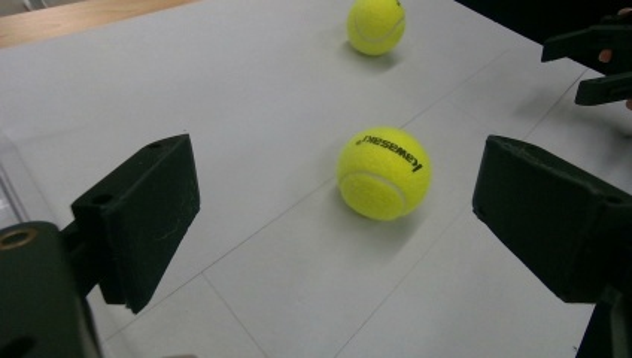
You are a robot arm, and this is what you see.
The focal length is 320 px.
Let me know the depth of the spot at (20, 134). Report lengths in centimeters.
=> approximately 24.0 centimeters
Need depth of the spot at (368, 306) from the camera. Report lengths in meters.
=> approximately 0.203 meters
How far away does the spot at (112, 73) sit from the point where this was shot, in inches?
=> approximately 11.7 inches
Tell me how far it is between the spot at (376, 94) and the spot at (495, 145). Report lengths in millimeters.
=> approximately 267 millimeters
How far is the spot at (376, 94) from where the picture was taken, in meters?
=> approximately 0.341 meters
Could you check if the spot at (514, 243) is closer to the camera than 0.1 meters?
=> yes
